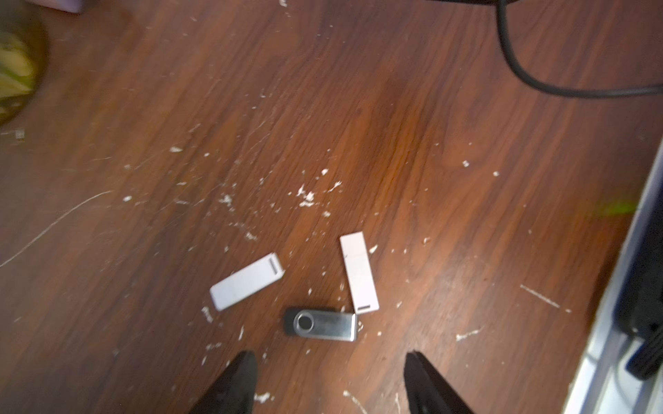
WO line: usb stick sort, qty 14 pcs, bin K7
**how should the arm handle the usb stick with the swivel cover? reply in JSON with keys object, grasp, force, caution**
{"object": "usb stick with swivel cover", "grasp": "pinch across the narrow sides near the middle", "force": "light to moderate", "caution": "don't twist it, the metal cover can rotate"}

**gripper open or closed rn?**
It's open.

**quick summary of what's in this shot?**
A brown wood-grain surface with pale scuffs and specks, holding a metal-covered usb stick and two small white rectangular pieces, with a dark cable at the upper right.

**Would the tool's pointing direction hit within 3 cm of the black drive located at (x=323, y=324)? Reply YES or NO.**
NO

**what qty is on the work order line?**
14 pcs

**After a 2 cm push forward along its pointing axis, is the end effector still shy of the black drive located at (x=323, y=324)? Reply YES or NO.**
YES

